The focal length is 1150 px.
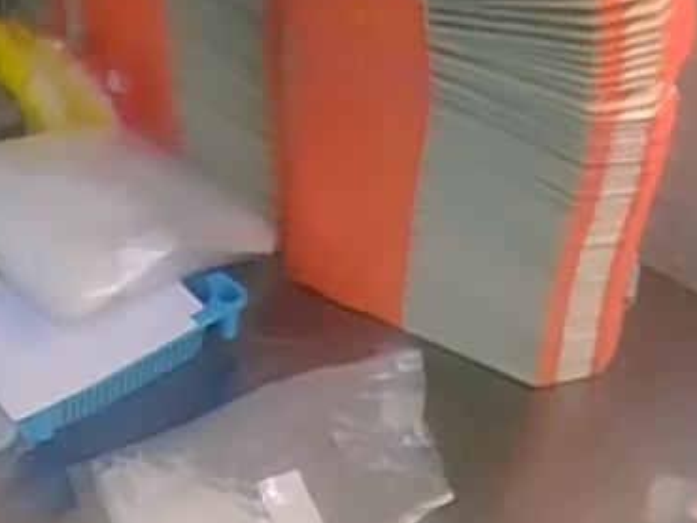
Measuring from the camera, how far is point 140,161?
0.972 meters

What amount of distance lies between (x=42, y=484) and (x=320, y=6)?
378 mm

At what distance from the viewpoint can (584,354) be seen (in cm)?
86.3

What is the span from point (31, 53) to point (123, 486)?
0.393 metres

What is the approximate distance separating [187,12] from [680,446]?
1.667 feet

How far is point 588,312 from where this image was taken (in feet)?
2.755

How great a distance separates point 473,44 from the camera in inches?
29.20

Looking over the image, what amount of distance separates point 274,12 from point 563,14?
206 mm

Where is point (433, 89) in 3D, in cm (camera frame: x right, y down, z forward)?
(5.1, -11.2, 77.9)

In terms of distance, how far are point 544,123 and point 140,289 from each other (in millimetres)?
285

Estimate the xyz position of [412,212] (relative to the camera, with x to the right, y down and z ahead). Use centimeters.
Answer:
(4.2, -3.5, 85.7)

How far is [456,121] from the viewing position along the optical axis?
2.602 ft

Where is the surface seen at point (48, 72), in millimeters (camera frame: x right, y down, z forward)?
(-253, -161, 949)

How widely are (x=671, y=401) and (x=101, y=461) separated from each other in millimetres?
432

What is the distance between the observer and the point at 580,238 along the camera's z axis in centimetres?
78.8

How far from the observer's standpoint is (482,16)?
2.380 ft

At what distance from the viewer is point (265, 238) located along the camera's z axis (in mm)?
874

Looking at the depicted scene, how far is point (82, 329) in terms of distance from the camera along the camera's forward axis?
0.780 m
